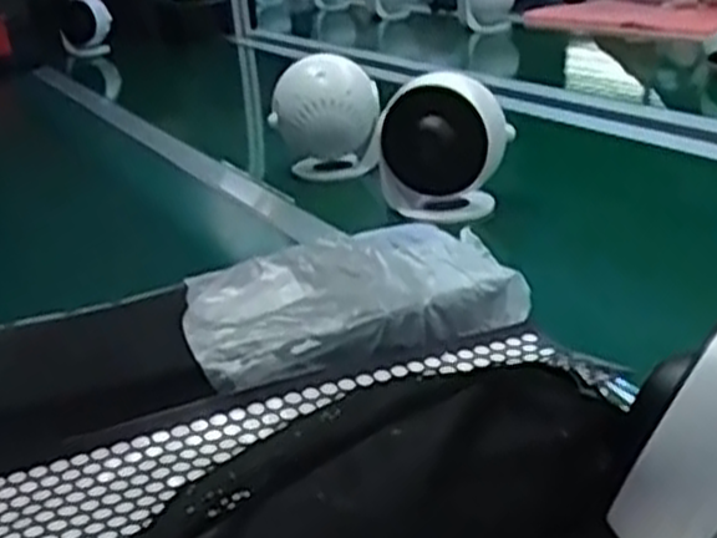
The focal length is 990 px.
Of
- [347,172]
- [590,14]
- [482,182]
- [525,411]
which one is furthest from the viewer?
[590,14]

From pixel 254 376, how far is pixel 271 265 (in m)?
0.117

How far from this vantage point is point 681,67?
6.209 feet

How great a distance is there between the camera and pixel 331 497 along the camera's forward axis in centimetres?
37.2

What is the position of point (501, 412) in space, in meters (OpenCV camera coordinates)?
(0.059, 0.059, 0.409)

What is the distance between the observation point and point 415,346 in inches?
24.46

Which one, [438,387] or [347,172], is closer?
[438,387]

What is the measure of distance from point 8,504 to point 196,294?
0.197 m

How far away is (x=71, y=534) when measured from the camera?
0.492m

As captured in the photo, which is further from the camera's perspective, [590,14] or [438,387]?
[590,14]

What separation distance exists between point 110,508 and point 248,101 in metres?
1.735

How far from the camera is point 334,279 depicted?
2.215 ft

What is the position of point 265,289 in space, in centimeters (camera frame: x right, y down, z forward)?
(-6.2, 1.4, 65.8)

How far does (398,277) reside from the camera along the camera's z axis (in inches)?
25.83

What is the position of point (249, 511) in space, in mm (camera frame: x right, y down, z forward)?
(-41, 91, 371)

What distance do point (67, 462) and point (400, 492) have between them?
240 mm

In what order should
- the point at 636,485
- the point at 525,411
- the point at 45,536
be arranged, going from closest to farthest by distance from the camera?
the point at 636,485
the point at 525,411
the point at 45,536

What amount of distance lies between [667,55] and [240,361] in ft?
5.389

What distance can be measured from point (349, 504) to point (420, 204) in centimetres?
59.1

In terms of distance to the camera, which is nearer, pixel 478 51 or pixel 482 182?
pixel 482 182

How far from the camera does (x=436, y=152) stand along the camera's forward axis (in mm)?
902

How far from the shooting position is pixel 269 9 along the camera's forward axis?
277.3cm

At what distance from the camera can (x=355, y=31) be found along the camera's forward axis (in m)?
2.558
